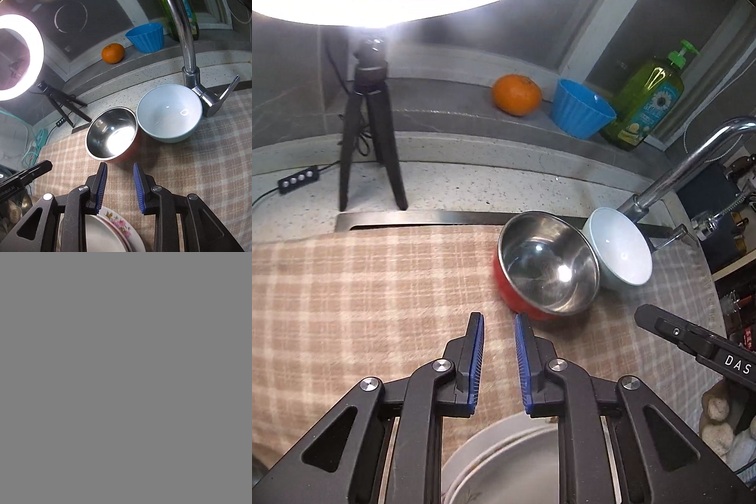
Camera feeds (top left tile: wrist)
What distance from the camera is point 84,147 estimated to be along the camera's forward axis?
0.989ft

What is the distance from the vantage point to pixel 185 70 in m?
0.182

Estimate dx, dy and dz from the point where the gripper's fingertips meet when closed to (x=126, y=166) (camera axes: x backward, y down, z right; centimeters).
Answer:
(-9.7, 3.3, 0.6)

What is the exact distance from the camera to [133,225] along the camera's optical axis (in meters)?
0.158

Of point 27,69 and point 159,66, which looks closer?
point 27,69

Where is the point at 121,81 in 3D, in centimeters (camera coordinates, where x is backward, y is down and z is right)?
(-36.1, -14.3, -1.4)

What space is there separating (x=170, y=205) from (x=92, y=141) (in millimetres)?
201

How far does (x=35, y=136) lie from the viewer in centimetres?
57.0

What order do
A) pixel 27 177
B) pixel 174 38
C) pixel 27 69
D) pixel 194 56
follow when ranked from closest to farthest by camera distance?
pixel 27 177 → pixel 194 56 → pixel 27 69 → pixel 174 38

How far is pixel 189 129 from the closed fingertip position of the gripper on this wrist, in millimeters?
103

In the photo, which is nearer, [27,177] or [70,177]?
[27,177]

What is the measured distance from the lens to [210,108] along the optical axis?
0.166 meters

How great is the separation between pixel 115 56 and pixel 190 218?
368 millimetres

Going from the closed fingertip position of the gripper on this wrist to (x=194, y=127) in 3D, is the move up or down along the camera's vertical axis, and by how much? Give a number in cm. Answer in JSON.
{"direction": "up", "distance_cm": 4.5}

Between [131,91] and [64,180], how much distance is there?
336 mm

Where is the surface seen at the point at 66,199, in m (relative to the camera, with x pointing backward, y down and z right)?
(-0.061, 0.048, -0.039)

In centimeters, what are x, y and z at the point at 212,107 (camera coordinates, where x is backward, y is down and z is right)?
(-16.6, -3.5, 15.1)

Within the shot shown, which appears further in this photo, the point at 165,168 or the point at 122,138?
the point at 122,138

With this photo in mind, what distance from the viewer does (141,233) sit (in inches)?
5.73

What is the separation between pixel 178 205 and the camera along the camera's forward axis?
61 millimetres

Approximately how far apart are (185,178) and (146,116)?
0.414 ft

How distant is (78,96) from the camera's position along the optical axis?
0.418 metres

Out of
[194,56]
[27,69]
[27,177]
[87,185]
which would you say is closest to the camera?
[87,185]

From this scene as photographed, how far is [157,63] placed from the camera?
310mm

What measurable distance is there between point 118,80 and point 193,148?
290mm

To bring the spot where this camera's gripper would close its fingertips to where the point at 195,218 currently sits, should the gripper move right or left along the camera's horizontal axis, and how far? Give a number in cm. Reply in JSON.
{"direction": "right", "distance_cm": 4.5}

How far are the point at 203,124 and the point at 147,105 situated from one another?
0.115m
